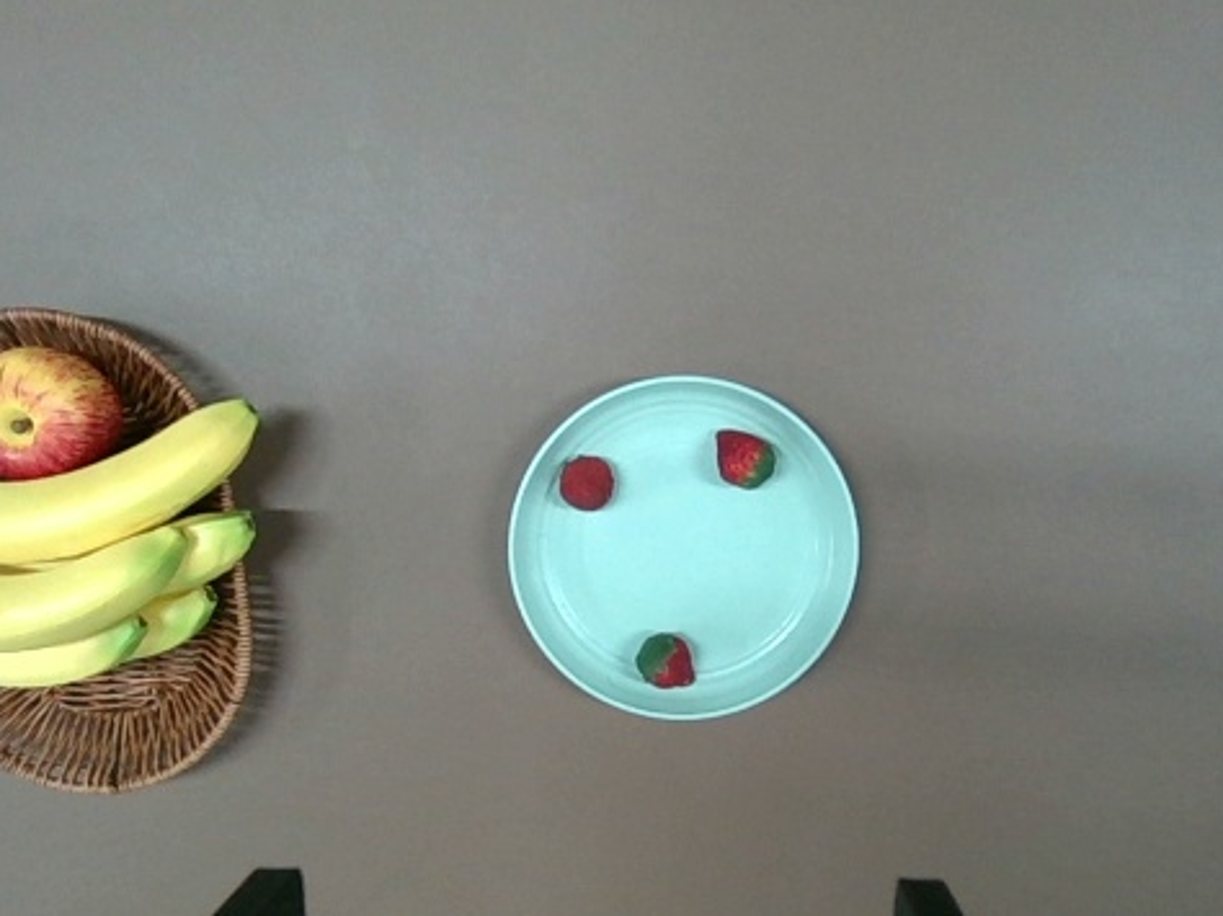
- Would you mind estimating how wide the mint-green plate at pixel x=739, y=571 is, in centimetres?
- Probably around 19.8 cm.
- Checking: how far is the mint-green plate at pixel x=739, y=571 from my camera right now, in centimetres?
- 58.9 cm or so.
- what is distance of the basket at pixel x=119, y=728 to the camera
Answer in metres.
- Depth: 0.602 m.
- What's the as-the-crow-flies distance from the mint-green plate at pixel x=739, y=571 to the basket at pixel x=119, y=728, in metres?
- About 0.386 m apart.
